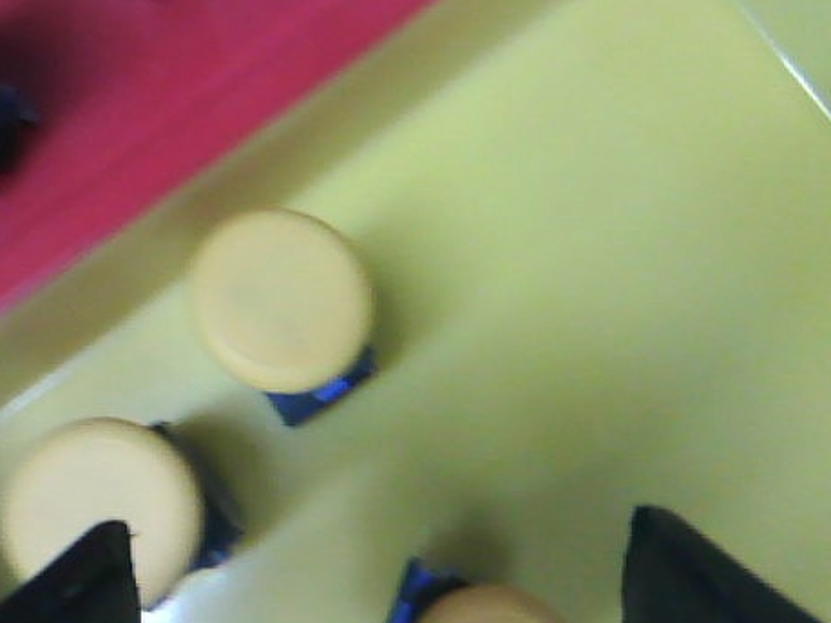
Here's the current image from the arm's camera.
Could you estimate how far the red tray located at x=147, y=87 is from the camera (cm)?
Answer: 26.9 cm
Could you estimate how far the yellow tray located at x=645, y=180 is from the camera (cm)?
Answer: 27.1 cm
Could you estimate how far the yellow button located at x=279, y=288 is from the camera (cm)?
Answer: 18.5 cm
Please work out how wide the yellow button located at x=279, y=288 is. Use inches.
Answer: 1.4 in
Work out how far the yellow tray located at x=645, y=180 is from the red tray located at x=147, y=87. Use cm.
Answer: 15.3 cm
